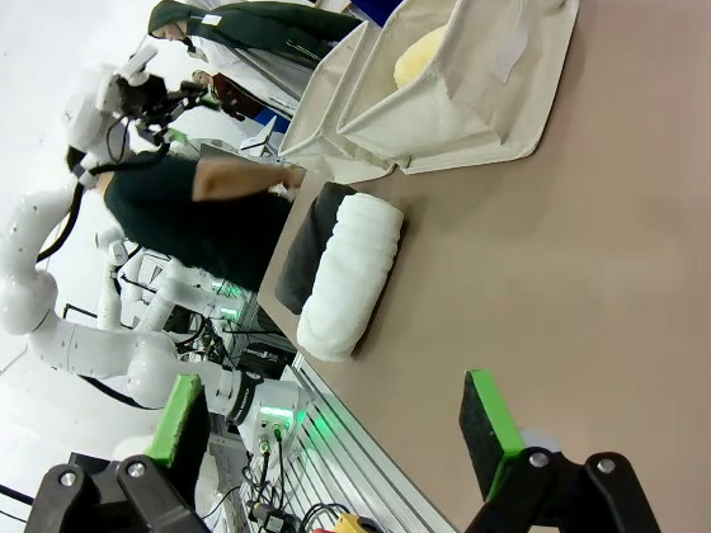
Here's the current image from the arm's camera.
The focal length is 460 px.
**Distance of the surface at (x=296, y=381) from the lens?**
about 1105 millimetres

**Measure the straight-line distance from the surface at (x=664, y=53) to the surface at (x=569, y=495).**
about 361 millimetres

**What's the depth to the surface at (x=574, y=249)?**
about 327 millimetres

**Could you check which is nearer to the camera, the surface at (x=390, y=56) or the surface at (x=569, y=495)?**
the surface at (x=569, y=495)

